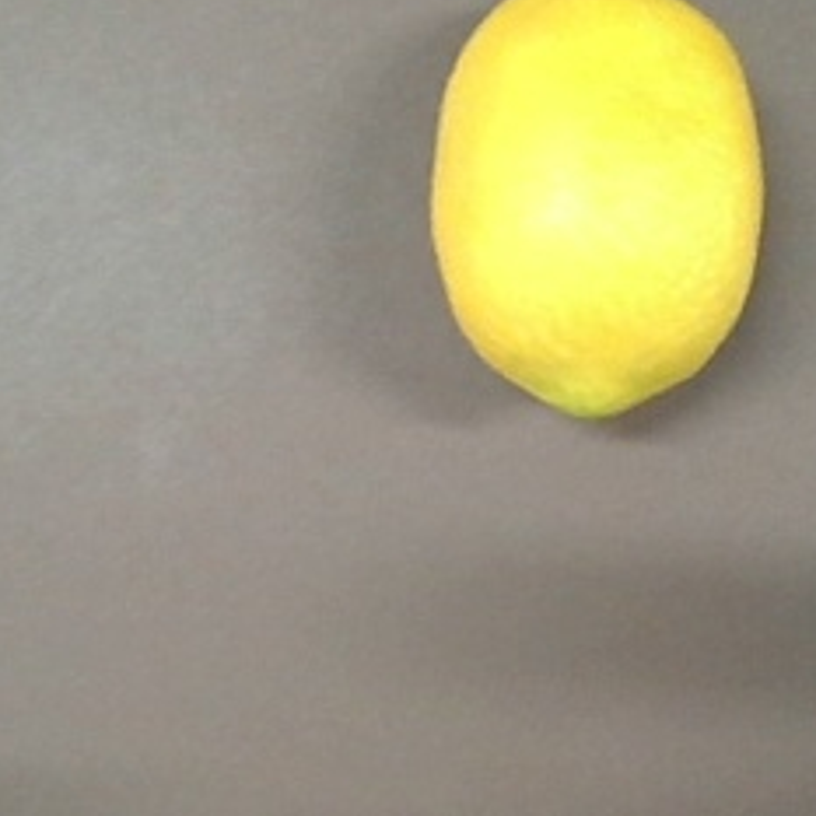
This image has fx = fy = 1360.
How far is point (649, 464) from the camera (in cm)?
30.2
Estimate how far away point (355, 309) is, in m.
0.299
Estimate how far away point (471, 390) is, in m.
0.300
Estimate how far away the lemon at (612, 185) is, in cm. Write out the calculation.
Actual size ≈ 5.9 cm
Edges: (432, 185), (761, 185)
Size in pixels = 761 − 432 = 329 px
Depth = focal length × actual size ÷ size in pixels = 1360 × 5.9 ÷ 329 = 24.4 cm
